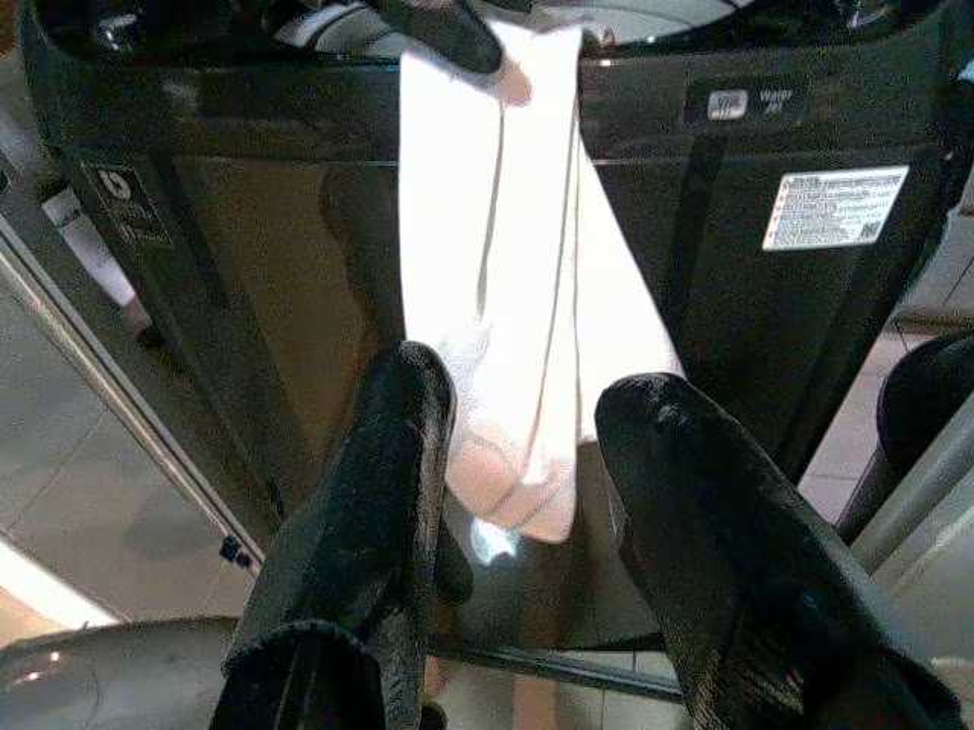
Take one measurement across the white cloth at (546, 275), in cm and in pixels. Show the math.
Physical size ~ 13.9 cm
Edges: (404, 315), (629, 253)
Size in pixels = sqrt((629 - 404)**2 + (315 - 253)**2) = 233 px
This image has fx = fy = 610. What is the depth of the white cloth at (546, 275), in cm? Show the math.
Depth = focal length * physical size / size in pixels = 610 * 13.9 / 233 = 36.4 cm
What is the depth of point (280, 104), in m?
0.346
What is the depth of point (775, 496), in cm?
6.6
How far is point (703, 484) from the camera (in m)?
0.070
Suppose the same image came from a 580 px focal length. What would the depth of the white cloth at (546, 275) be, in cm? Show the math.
Depth = focal length * physical size / size in pixels = 580 * 13.9 / 233 = 34.6 cm
